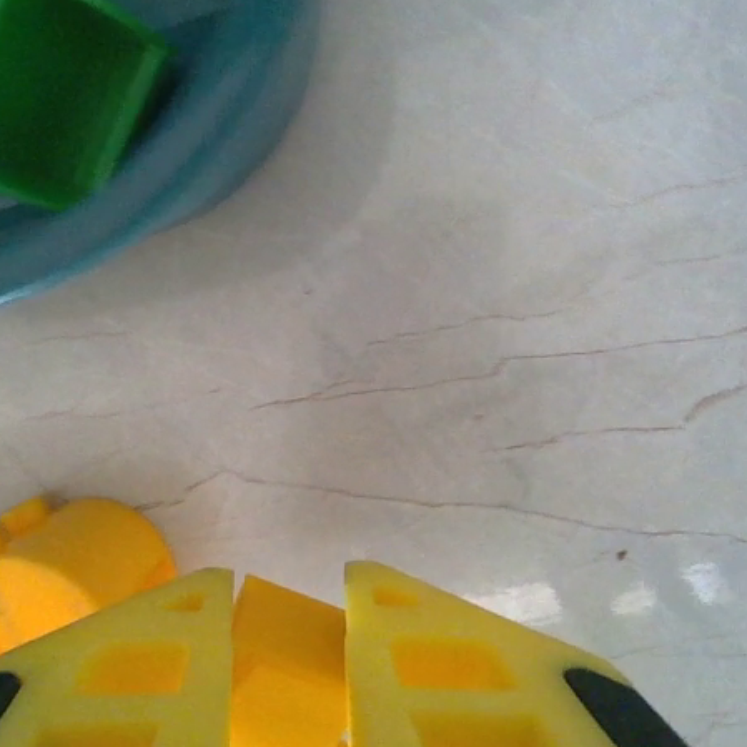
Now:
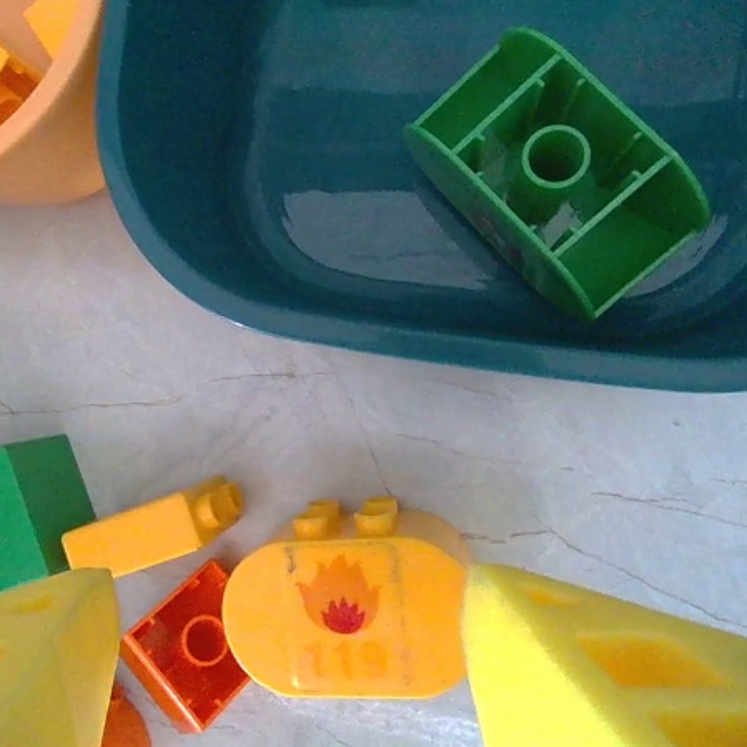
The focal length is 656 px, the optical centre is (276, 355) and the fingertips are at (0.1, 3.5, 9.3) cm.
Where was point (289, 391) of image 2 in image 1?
out of view
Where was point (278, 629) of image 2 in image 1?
out of view
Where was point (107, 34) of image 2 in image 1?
out of view
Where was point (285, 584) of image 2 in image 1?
out of view
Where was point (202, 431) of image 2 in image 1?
out of view
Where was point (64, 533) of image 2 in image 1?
out of view
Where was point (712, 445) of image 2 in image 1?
[355, 303]
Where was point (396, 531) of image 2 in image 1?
[0, 550]
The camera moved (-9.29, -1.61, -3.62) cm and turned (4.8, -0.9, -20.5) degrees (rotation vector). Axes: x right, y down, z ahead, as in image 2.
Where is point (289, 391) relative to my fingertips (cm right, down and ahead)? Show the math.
Match in image 1: out of view, so can't triangulate
Depth by eye ≈ 19.4 cm
Right of the camera = (x - centre x) × depth / focal length = (289 - 276) × 19.4 / 656 = 0.4 cm
Down from the camera = (y - centre y) × depth / focal length = (391 - 355) × 19.4 / 656 = 1.1 cm
From the fingertips = (right, down, depth) - fingertips = (0.4, 1.1, 19.4) - (0.1, 3.5, 9.3) = (0.3, -2.4, 10.1) cm
If I closed now, would that point be between the fingertips? no
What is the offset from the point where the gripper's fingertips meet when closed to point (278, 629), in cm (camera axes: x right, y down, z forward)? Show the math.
Match in image 1: out of view, so can't triangulate
Depth by eye ≈ 16.0 cm
Right of the camera = (x - centre x) × depth / focal length = (278 - 276) × 16.0 / 656 = 0.0 cm
Down from the camera = (y - centre y) × depth / focal length = (629 - 355) × 16.0 / 656 = 6.7 cm
From the fingertips = (right, down, depth) - fingertips = (0.0, 6.7, 16.0) - (0.1, 3.5, 9.3) = (-0.1, 3.2, 6.7) cm
If I closed now, would that point be between the fingertips? no
